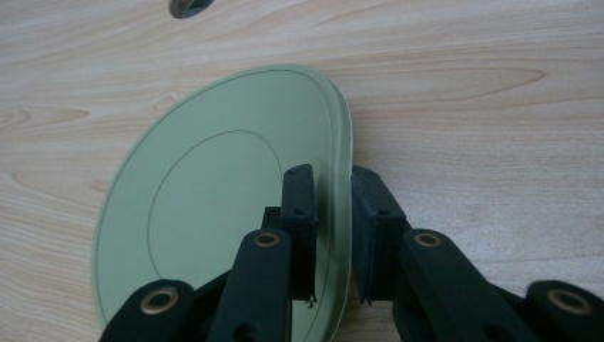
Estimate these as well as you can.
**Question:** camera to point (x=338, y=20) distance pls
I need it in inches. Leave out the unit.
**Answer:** 6.9

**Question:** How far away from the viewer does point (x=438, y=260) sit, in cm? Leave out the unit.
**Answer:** 6.5

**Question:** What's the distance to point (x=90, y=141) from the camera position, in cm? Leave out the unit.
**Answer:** 21.2

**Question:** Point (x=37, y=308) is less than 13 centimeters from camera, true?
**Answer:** No

